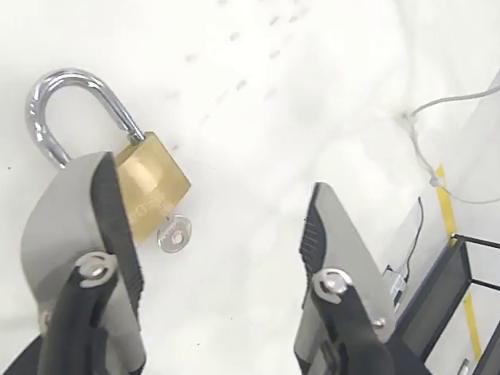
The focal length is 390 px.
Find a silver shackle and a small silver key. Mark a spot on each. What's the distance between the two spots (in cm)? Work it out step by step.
Silver shackle: at (66, 108), depth ≈ 15.4 cm
Small silver key: at (172, 237), depth ≈ 18.9 cm
Gap in the image plane ≈ 6.8 cm
Depth gap = 18.9 − 15.4 = 3.5 cm
Total distance = √(gap in the image plane² + depth gap²) = √(6.8² + 3.5²) = 7.6 cm
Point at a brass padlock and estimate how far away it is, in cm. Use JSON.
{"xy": [152, 184], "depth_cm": 16.8}
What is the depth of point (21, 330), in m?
0.162
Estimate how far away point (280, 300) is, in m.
0.272
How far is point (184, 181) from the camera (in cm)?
17.9
